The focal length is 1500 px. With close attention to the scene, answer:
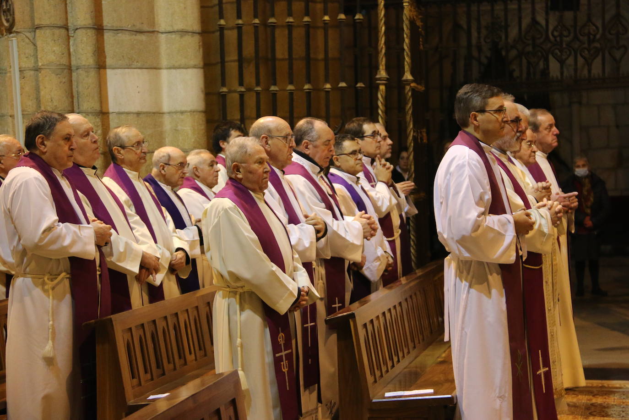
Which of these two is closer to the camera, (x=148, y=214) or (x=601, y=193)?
(x=148, y=214)

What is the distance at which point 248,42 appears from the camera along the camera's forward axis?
581 inches

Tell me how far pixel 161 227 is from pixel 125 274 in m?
1.24

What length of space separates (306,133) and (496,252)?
125 inches

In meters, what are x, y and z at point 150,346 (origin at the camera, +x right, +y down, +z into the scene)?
(-0.87, 0.73, 8.01)

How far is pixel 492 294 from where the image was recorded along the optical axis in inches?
290

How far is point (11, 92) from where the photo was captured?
13.6 m

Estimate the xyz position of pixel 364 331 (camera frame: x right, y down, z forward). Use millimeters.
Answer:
(260, 628, 7803)

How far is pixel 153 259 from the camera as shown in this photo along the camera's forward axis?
9036mm

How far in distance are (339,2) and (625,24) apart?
27.4ft

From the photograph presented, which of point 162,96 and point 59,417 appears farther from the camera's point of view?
point 162,96

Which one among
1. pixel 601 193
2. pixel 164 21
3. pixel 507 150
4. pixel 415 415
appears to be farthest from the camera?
pixel 601 193

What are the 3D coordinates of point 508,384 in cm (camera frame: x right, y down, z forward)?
(94, 84, 726)

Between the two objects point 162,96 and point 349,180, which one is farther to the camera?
point 162,96

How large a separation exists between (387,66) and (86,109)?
870cm

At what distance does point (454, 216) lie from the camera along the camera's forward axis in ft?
23.8

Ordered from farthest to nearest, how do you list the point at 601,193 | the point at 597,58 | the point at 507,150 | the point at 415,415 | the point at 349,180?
the point at 597,58 > the point at 601,193 > the point at 349,180 > the point at 507,150 > the point at 415,415

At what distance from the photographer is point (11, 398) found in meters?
7.68

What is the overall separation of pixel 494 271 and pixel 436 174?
0.58 meters

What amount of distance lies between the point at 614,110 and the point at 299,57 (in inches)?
385

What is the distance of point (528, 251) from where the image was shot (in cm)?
780

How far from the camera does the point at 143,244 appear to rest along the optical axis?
9449mm

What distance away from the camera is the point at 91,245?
7878mm
